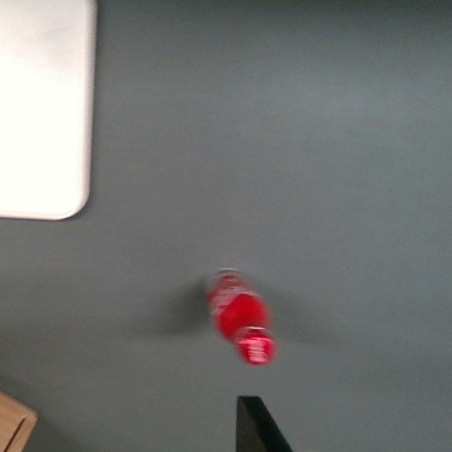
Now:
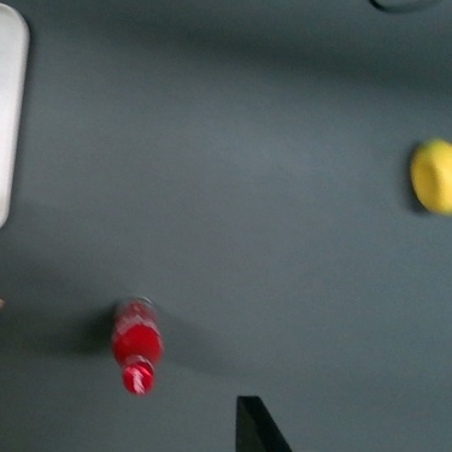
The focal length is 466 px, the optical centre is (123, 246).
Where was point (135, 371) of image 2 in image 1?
[251, 342]
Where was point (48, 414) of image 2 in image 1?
[143, 397]
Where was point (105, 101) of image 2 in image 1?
[178, 67]
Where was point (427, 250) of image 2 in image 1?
out of view
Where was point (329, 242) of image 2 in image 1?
[432, 193]
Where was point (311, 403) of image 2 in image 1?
[422, 367]
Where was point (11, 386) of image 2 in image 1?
[102, 371]
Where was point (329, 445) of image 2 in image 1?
[445, 411]
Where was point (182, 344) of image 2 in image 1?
[278, 314]
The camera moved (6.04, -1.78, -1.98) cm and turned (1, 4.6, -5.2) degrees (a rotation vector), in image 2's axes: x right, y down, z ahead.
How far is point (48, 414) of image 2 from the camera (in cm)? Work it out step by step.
Match in image 1: (143, 397)
Lens distortion: small
With the camera's turn undone = (143, 397) rotated by (-1, -4.6, 5.2) degrees = (91, 406)
Shift in x = 91 − 48 = 43 px
Pixels from centre = 91 − 123 = -32 px
Depth = (focal length × move right − pixels from centre × move ahead) / shift = (466 × 6.04 − (-32) × (-1.98)) / 43 = (2814.64 − 63.36) / 43 = 2751.28 / 43 = 64.0 cm
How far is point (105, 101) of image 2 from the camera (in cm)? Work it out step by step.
Match in image 1: (178, 67)
Lens distortion: small
With the camera's turn undone = (178, 67) rotated by (-1, -4.6, 5.2) degrees = (156, 82)
Shift in x = 156 − 105 = 51 px
Pixels from centre = 156 − 123 = 33 px
Depth = (focal length × move right − pixels from centre × move ahead) / shift = (466 × 6.04 − 33 × (-1.98)) / 51 = (2814.64 − (-65.34)) / 51 = 2879.98 / 51 = 56.5 cm
